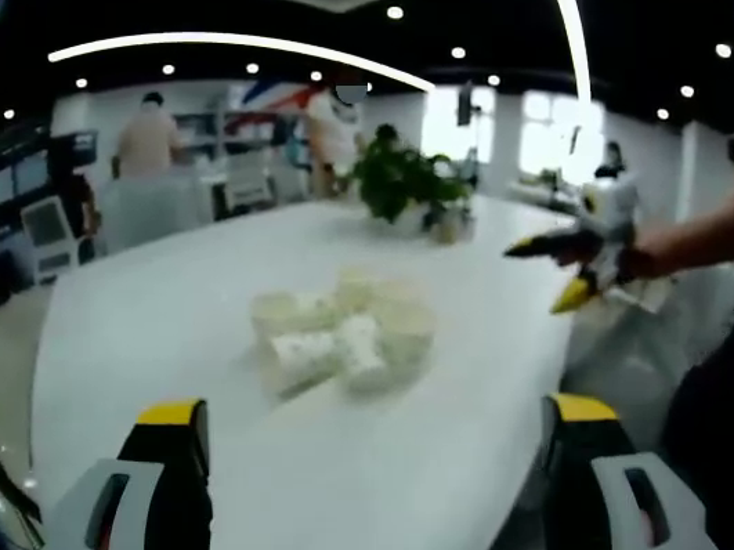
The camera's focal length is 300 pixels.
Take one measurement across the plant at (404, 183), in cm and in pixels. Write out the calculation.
True size ≈ 30.1 cm
Opposite edges: (360, 159), (445, 205)
Size in the image = sqrt((445 - 360)^2 + (205 - 159)^2) = 97 px
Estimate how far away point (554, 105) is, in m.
3.753
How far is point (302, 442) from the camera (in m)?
0.280
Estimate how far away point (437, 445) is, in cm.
28.1
